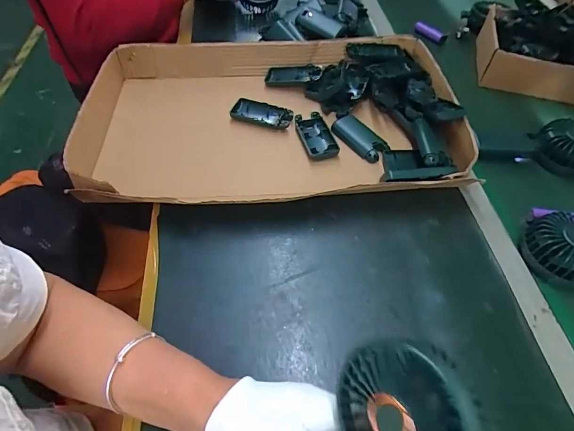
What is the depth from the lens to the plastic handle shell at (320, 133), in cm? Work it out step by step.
Edges: (299, 114), (322, 160)
Physical size parallel to the image plane: about 7.7 cm
Size in pixels = sqrt((322 - 299)^2 + (160 - 114)^2) = 51 px
Focal length: about 360 px
Depth = focal length * physical size / size in pixels = 360 * 7.7 / 51 = 54.4 cm
